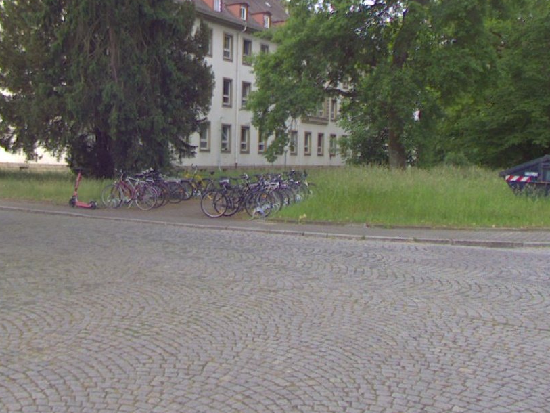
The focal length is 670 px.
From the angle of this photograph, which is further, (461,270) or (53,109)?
(53,109)

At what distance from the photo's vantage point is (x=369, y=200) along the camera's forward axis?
1757cm

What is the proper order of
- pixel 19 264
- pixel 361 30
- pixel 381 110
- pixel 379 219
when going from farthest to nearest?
pixel 381 110
pixel 361 30
pixel 379 219
pixel 19 264

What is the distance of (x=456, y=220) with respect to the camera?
1690 centimetres

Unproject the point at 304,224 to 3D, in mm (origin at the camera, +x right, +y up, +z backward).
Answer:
(619, -390, -16132)

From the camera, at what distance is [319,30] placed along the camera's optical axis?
3500 cm

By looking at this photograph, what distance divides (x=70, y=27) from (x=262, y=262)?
18010mm

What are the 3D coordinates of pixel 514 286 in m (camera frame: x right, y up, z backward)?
(2.74, -0.88, -8.66)

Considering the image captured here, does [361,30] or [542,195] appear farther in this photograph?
[361,30]

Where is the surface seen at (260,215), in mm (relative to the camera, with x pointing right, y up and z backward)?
(-410, -229, -17410)

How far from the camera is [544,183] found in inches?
734

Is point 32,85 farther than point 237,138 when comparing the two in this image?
No

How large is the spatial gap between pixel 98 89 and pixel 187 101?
22.5 feet

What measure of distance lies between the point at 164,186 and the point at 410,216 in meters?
7.18

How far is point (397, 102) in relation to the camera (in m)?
35.7

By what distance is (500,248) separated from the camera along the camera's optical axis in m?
12.2

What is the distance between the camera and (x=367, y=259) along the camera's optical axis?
33.9ft

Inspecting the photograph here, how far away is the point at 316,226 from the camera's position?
1579 centimetres

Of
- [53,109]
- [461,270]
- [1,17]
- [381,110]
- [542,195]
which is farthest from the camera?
[381,110]

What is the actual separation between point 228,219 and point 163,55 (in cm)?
1131

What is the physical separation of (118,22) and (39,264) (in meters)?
19.1

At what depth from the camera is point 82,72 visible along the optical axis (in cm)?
2975

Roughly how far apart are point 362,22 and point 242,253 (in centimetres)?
2625
